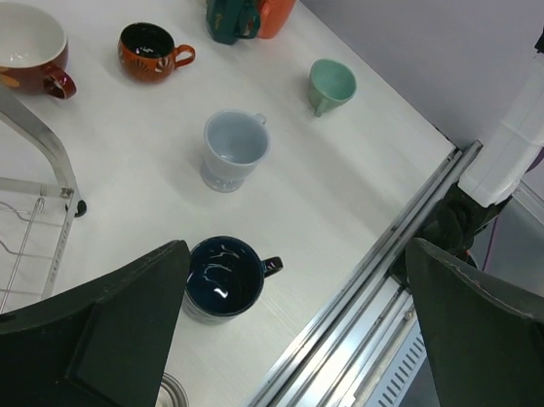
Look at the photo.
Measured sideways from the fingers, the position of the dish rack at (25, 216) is 32 cm to the left.
